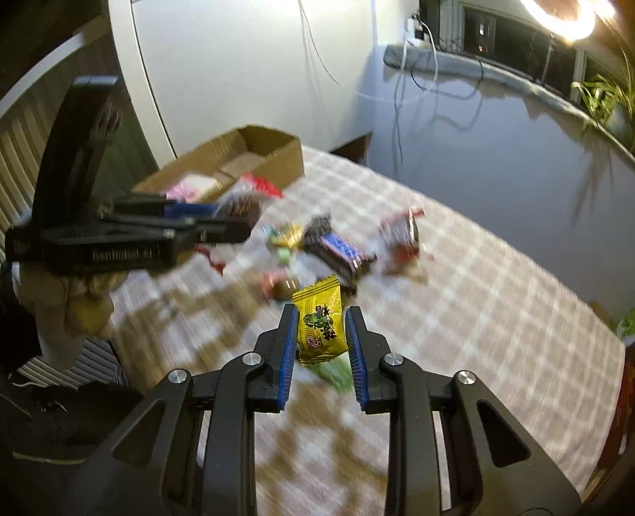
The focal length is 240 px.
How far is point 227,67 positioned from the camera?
34.3 centimetres

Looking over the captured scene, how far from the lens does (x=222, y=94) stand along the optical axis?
37.5 cm

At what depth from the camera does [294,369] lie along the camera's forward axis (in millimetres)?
191

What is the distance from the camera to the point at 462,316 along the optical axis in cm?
20.8

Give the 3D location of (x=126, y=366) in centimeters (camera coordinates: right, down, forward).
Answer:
(-21.5, 12.9, 18.5)

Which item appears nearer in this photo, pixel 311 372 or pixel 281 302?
pixel 311 372

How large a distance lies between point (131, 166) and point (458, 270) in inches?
25.19

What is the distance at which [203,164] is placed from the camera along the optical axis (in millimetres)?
390

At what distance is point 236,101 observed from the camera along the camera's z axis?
0.406 meters

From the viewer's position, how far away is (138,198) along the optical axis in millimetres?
153

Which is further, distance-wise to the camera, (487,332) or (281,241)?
(281,241)

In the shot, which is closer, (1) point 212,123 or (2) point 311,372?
(2) point 311,372

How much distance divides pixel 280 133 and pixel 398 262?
10.73 inches

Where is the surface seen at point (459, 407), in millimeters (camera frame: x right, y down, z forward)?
(40, 44, 50)

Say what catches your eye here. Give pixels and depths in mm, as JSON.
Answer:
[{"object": "green packet", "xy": [335, 373], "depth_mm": 181}, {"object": "small yellow snack packet", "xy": [320, 322], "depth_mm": 112}]

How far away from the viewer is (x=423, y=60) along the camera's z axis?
464 mm

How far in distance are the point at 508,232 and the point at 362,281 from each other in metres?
0.635

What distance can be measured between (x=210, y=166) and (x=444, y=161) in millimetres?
641
